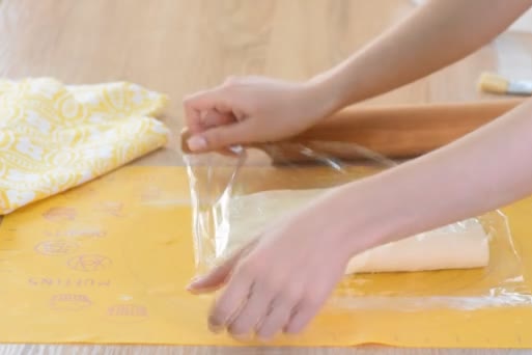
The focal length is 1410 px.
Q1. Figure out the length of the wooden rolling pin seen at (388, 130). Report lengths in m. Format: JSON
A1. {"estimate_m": 0.41}

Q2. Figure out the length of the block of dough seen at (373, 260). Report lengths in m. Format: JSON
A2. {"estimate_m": 0.29}

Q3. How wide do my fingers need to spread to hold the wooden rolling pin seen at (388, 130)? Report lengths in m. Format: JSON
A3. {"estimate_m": 0.06}

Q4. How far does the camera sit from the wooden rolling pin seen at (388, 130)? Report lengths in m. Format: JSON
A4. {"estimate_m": 1.68}

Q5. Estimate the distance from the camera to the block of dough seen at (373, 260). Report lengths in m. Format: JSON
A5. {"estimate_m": 1.48}

